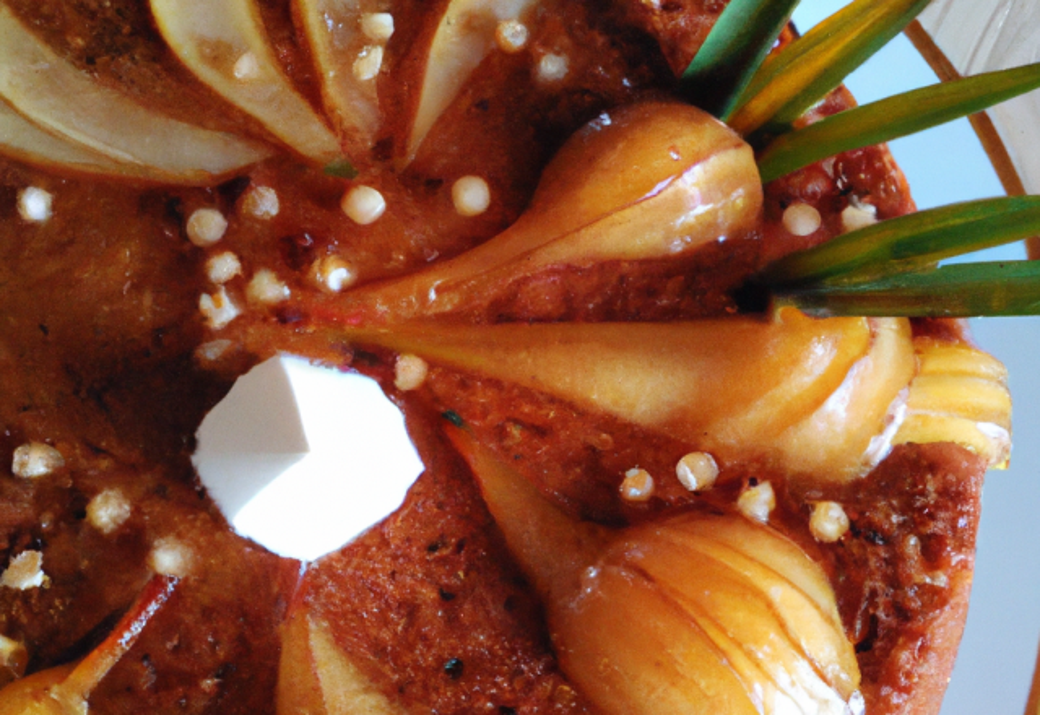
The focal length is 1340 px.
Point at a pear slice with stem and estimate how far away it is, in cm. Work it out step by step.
Pixel: (696, 379)
Edges: (340, 335), (896, 394)
Size in pixels = sqrt((896 - 340)^2 + (394 - 335)^2) = 559 px
Real size: about 9.9 cm
Depth = focal length * real size / size in pixels = 1340 * 9.9 / 559 = 23.7 cm
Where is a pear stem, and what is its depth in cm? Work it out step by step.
Pixel: (112, 645)
Edges: (62, 704), (171, 577)
Size in pixels = sqrt((171 - 62)^2 + (704 - 577)^2) = 167 px
Real size: about 2.9 cm
Depth = focal length * real size / size in pixels = 1340 * 2.9 / 167 = 23.3 cm
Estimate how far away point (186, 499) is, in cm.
23.9
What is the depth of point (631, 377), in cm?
23.7
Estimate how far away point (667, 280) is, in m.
0.246
